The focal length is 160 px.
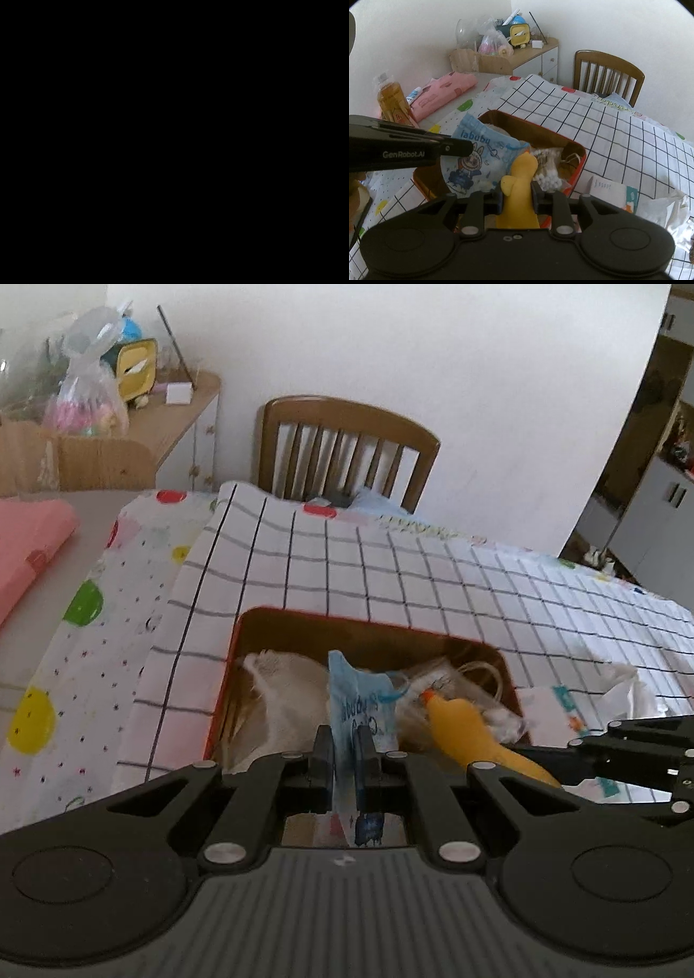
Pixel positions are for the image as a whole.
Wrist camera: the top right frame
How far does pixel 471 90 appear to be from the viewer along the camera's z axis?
484 millimetres

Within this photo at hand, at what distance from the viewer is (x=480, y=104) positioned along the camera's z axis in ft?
1.377

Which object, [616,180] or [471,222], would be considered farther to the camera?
[616,180]

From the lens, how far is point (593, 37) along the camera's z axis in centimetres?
74.5

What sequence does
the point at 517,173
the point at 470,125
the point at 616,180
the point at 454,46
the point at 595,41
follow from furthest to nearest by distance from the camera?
the point at 595,41 > the point at 454,46 > the point at 616,180 > the point at 470,125 > the point at 517,173

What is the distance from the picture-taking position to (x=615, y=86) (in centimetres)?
82.2

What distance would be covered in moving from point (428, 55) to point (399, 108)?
438 millimetres

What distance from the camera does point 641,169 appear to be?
0.788 ft

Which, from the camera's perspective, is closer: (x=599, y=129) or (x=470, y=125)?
(x=470, y=125)

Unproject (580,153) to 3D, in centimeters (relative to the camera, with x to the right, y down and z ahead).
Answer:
(8.7, 0.9, 21.1)

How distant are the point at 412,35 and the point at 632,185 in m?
0.846

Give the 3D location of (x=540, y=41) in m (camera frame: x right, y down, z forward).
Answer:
(0.122, -0.582, 0.739)

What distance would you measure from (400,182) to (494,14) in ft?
3.359

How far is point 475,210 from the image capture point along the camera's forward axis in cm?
7.3

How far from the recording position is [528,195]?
11.8cm

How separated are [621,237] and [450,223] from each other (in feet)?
0.253

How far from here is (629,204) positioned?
180 mm
